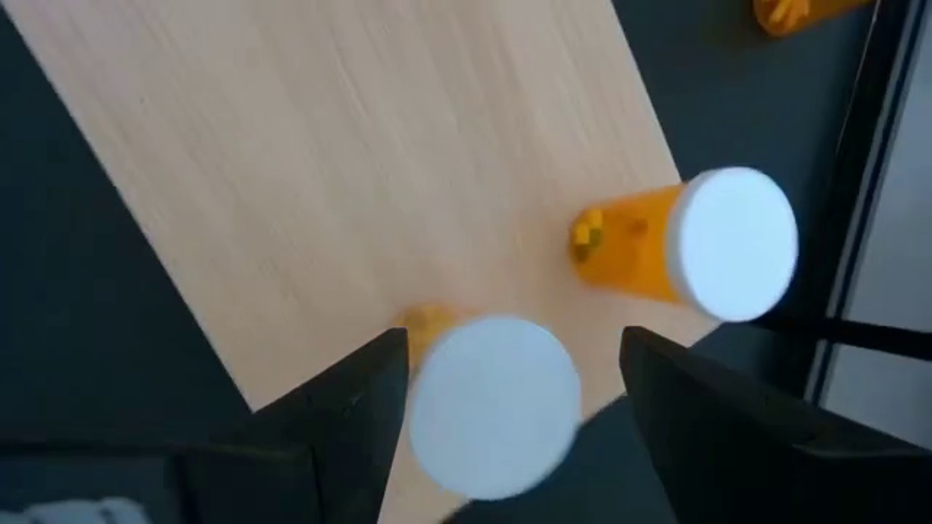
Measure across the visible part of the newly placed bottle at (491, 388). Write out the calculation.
True size ≈ 4.4 cm
Opposite edges: (483, 315), (503, 496)
Apparent size = sqrt((503 - 483)^2 + (496 - 315)^2) = 182 px
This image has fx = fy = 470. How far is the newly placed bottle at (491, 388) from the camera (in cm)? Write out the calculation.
Depth = focal length * true size / apparent size = 470 * 4.4 / 182 = 11.4 cm
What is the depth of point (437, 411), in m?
0.108
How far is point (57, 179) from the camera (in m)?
0.176
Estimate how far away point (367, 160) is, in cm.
16.7
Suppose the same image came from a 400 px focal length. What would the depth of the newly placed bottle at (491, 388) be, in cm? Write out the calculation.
Depth = focal length * true size / apparent size = 400 * 4.4 / 182 = 9.7 cm
